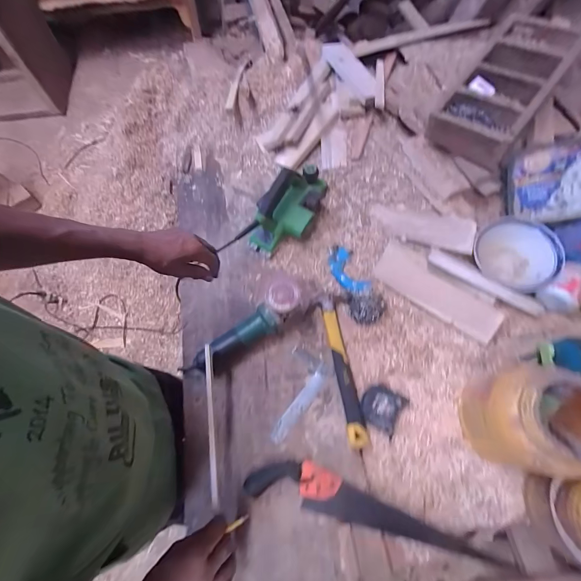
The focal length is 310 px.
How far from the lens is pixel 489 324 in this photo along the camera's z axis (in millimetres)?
666

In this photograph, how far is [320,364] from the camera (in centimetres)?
68.1

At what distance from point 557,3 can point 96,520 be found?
1.491m

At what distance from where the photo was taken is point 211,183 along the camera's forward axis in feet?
3.024

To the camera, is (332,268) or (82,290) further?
(82,290)

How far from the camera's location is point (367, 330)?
2.377 ft

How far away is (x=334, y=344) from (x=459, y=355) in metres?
0.263

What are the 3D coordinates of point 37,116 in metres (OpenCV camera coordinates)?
(-1.682, -1.153, 2.016)

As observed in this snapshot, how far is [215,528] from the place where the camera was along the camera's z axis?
0.495m

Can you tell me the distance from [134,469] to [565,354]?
2.422 feet

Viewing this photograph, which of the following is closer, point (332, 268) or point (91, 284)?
point (332, 268)

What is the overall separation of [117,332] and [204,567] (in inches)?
50.27

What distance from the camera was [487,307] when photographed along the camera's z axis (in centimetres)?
67.3

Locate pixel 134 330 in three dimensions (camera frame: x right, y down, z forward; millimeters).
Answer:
(-758, 197, 1465)

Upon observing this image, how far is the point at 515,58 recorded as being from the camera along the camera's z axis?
2.511 feet

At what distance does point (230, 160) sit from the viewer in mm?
939

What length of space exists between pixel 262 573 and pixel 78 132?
246.4cm

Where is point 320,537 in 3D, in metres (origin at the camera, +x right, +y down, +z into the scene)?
(0.054, 0.450, 0.552)

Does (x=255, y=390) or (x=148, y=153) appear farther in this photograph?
(x=148, y=153)

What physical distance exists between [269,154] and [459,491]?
3.134ft

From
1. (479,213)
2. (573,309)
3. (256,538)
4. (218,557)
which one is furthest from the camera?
(479,213)

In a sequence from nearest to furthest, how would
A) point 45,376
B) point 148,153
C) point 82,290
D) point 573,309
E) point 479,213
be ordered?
1. point 45,376
2. point 573,309
3. point 479,213
4. point 148,153
5. point 82,290

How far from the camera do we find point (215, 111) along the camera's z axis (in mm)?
1052
